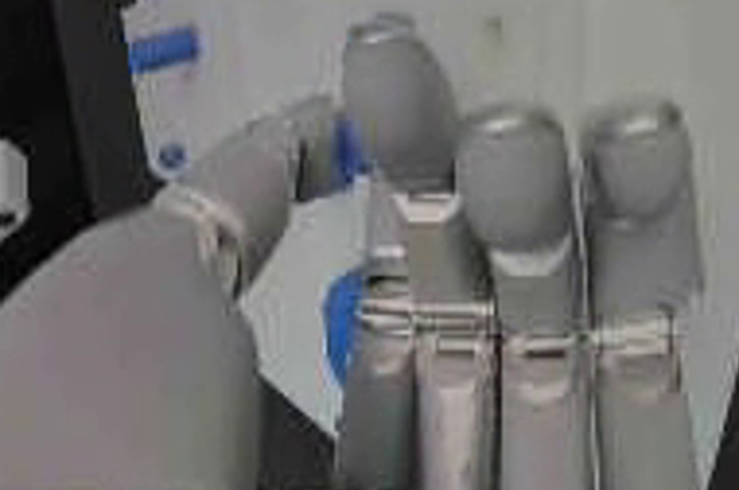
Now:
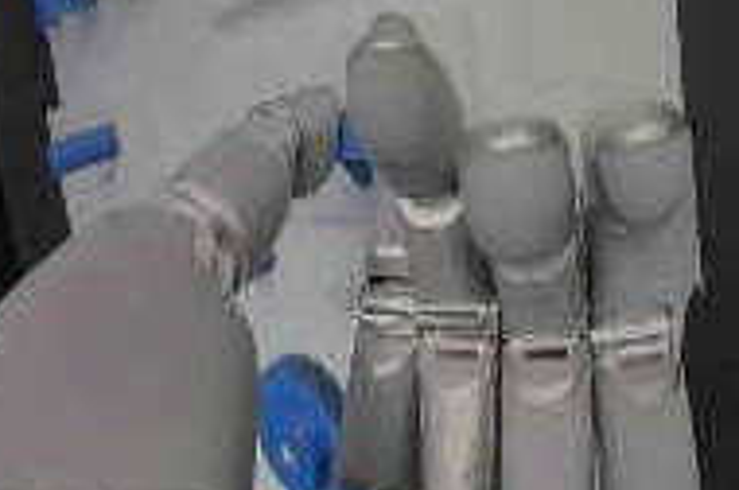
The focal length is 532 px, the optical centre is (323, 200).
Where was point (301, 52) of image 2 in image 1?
out of view
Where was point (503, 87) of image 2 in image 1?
[608, 42]
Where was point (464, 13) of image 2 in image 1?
out of view
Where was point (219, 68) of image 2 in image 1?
out of view
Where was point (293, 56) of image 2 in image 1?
out of view
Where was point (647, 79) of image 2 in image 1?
out of view
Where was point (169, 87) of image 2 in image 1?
out of view
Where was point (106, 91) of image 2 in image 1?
out of view
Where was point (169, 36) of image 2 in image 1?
out of view
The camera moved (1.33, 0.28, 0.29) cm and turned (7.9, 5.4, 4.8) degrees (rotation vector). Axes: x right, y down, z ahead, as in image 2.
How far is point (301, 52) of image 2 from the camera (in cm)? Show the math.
In image 1: out of view, so can't triangulate
Depth by eye ≈ 17.8 cm
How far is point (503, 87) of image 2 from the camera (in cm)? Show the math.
In image 1: (608, 42)
Lens distortion: too large to triangulate
Depth by eye ≈ 13.3 cm
